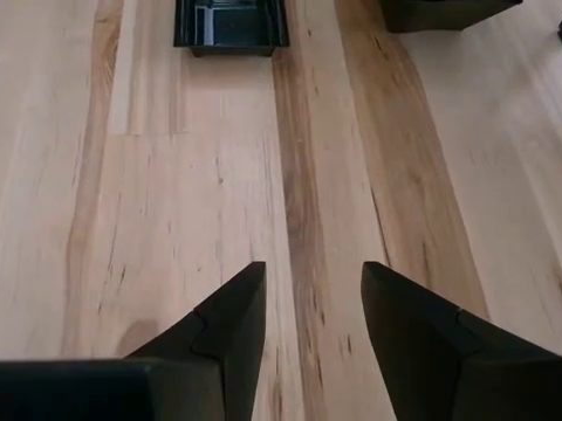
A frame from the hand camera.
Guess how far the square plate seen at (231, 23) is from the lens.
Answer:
Its depth is about 22.2 cm.
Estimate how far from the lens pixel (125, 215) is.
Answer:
Approximately 17.7 cm.
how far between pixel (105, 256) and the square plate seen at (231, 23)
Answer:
The distance is about 14.8 cm.
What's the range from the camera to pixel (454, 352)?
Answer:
Looks like 6.0 cm.
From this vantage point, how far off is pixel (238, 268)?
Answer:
Estimated at 17.0 cm.
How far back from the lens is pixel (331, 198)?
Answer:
Looks like 18.8 cm.
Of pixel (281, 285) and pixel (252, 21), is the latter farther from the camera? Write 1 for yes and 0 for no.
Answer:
1
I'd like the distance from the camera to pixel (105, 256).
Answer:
16.8 cm or so.
